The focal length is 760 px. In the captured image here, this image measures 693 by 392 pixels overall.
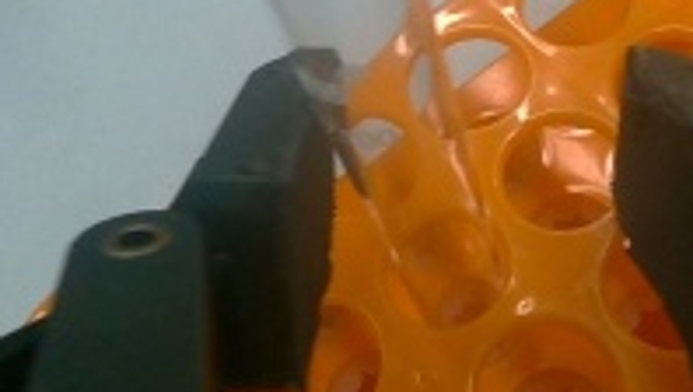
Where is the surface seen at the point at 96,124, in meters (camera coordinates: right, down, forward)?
(-0.066, -0.020, 0.210)

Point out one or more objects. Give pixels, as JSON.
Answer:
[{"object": "seated tube", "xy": [358, 29]}]

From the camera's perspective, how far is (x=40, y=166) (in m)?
0.209

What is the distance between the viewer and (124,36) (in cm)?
22.1

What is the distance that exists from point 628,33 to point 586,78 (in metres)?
0.010

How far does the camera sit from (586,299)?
4.11 inches

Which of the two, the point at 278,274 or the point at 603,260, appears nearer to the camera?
the point at 278,274

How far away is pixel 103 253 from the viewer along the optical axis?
0.072 m

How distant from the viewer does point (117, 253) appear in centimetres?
7.3

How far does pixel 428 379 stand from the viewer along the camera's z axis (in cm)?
10.7

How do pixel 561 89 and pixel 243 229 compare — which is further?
pixel 561 89

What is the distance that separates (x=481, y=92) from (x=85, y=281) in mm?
74

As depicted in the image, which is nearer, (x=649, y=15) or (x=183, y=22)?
(x=649, y=15)

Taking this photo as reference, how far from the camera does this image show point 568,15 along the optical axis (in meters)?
0.126

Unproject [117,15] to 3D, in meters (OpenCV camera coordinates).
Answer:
(-0.066, -0.053, 0.225)

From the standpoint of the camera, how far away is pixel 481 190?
11.2 cm

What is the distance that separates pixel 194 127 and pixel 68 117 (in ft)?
0.130

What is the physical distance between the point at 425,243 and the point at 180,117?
11.4 cm
